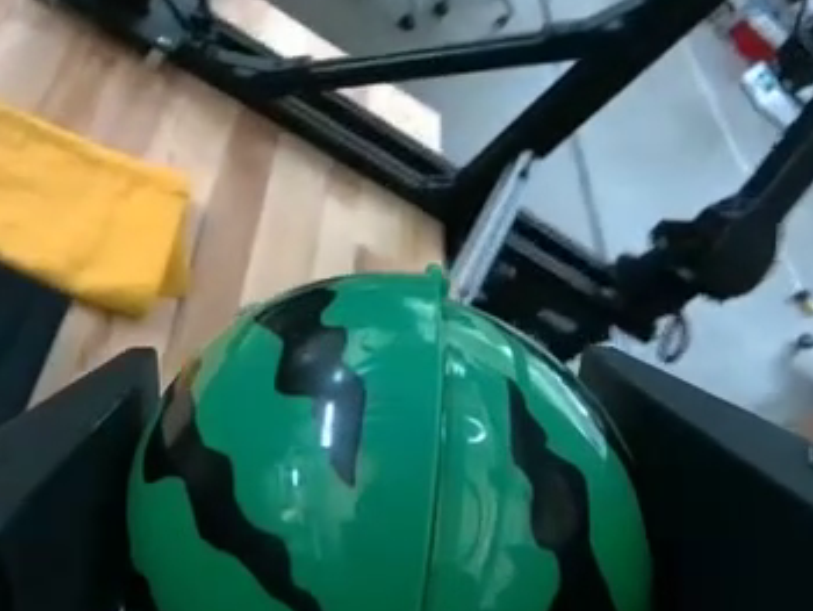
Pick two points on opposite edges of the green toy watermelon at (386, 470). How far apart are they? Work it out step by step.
Actual size ≈ 5.3 cm
Edges: (133, 470), (623, 470)
Apparent size = 623 − 133 = 490 px
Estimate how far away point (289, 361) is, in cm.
8.0
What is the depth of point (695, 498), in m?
0.081
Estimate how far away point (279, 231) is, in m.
0.599
